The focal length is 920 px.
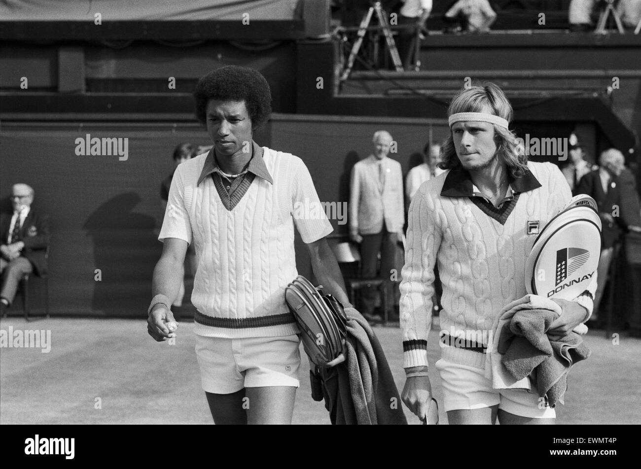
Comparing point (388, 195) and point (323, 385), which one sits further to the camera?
point (388, 195)

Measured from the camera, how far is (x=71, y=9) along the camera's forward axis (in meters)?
12.1

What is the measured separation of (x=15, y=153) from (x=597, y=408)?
7093mm

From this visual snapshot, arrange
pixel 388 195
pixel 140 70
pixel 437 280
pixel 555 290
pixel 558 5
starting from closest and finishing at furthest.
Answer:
pixel 555 290, pixel 437 280, pixel 388 195, pixel 140 70, pixel 558 5

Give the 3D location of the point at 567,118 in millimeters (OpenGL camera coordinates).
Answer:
(3162, 1481, -11781)

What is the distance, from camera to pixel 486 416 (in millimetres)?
3350

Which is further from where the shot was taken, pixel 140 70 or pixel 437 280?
pixel 140 70

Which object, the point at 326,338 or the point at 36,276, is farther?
the point at 36,276

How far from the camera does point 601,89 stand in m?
12.2

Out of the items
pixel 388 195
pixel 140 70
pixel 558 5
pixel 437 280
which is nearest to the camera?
pixel 437 280

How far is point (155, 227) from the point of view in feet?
34.7

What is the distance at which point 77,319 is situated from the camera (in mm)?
10562

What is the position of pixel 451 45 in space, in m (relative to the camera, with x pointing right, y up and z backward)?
(1.88, 2.71, -13.16)

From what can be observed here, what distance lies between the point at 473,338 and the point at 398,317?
7125 mm

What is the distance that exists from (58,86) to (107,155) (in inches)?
90.1

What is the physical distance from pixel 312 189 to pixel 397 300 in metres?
6.76

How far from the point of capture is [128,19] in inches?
474

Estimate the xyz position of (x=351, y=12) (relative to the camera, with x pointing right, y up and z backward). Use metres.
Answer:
(0.50, 3.58, -14.83)

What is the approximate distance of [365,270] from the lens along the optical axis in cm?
1036

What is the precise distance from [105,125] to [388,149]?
324cm

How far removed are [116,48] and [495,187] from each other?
9772 millimetres

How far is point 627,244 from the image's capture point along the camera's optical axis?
946 cm

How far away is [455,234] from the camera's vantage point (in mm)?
3400
